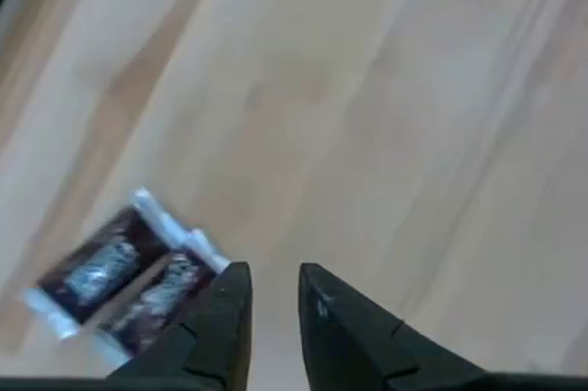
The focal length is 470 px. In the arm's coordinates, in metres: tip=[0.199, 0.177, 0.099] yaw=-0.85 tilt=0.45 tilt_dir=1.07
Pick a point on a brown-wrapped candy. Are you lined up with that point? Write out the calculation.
Brown-wrapped candy: at (140, 233)
Where the gripper would land: (298, 262)
Gap right in the picture ≈ -0.073 m
Gap up in the picture ≈ 0.015 m
Picture right, in the arm's axes = (cos(yaw), sin(yaw)) = (cos(-0.85), sin(-0.85)) = (0.660, -0.751)
Picture up, in the arm's axes = (-sin(yaw), cos(yaw)) = (0.751, 0.660)
Move = gap right × picture right + gap up × picture up = -0.073 × (0.660, -0.751) + 0.015 × (0.751, 0.660) = (-0.037, 0.065) m
Target = tip + move = (0.199, 0.177) + (-0.037, 0.065) = (0.162, 0.242) m
Distance to move = √((-0.037)² + 0.065²) = 0.075 m
Lined up (within 0.02 m)? 0.075 ≥ 0.02, so no
